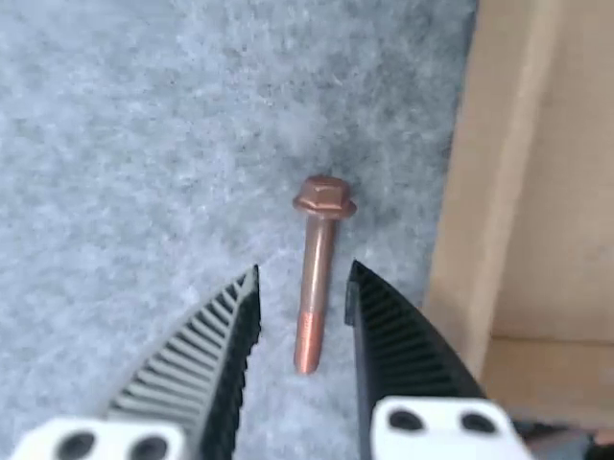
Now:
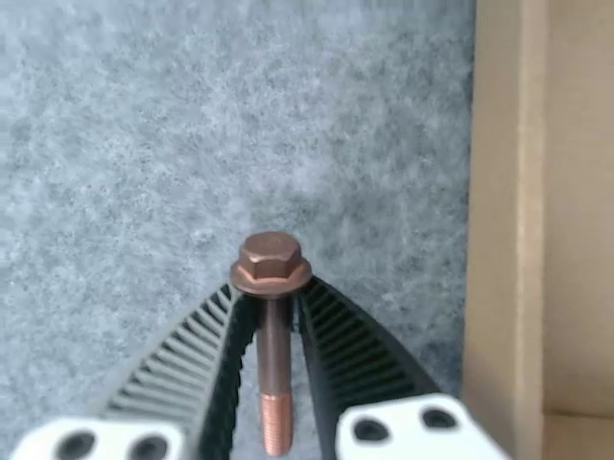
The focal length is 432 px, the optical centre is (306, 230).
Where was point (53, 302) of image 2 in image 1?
[39, 239]
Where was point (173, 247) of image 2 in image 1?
[156, 190]
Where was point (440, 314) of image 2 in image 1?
[411, 257]
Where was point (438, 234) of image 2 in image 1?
[418, 185]
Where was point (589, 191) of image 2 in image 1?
[566, 149]
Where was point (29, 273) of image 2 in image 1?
[9, 211]
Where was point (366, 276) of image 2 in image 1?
[347, 222]
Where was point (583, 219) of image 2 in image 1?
[554, 177]
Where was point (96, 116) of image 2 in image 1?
[56, 42]
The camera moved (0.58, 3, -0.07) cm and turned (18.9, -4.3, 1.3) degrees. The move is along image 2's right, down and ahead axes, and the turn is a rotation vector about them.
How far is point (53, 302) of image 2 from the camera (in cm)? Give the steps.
In image 1: (39, 239)
Lens distortion: small
Corrected for the turn = (39, 239) rotated by (-18.9, 4.3, -1.3) degrees = (69, 390)
Disparity in y = 390 − 302 = 88 px
Pixels from centre = 390 − 230 = 160 px
Depth = (focal length × move down − pixels from centre × move ahead) ÷ disparity = (432 × 3 − 160 × (-0.07)) ÷ 88 = (1296 − (-11.2)) ÷ 88 = 1307.2 ÷ 88 = 14.9 cm
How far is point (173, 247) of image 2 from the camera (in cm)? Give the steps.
In image 1: (156, 190)
Lens distortion: small
Corrected for the turn = (156, 190) rotated by (-18.9, 4.3, -1.3) degrees = (189, 337)
Disparity in y = 337 − 247 = 90 px
Pixels from centre = 337 − 230 = 107 px
Depth = (focal length × move down − pixels from centre × move ahead) ÷ disparity = (432 × 3 − 107 × (-0.07)) ÷ 90 = (1296 − (-7.49)) ÷ 90 = 1303.49 ÷ 90 = 14.5 cm
